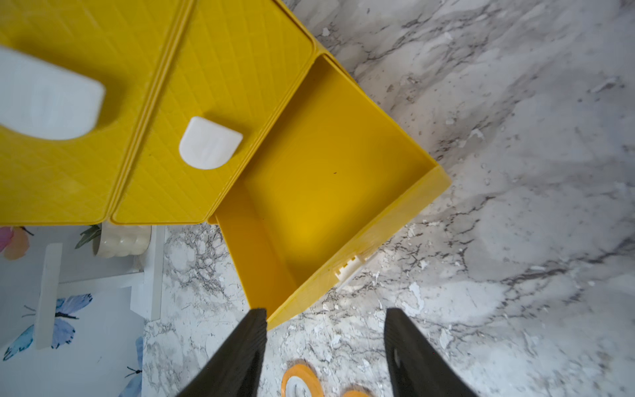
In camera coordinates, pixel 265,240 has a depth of 26.0 cm.
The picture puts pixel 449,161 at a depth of 16.6 cm.
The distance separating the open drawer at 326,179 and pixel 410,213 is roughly 9.5 cm.
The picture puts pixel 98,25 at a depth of 9.2 cm.
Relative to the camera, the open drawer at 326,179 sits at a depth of 22.6 cm.
